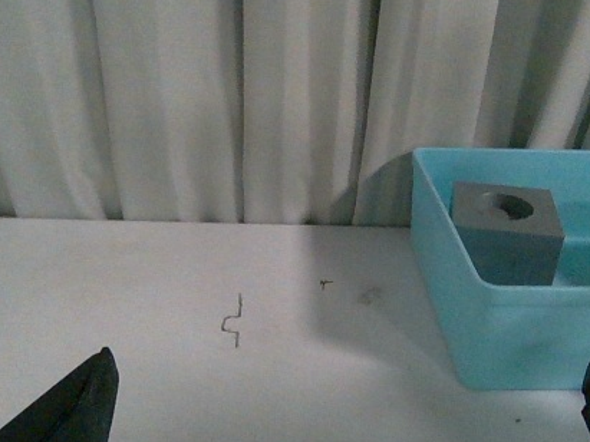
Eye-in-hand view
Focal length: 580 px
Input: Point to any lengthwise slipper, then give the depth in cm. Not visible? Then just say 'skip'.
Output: skip
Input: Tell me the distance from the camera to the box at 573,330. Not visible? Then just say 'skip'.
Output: 39.4 cm
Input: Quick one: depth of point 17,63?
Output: 51.9 cm
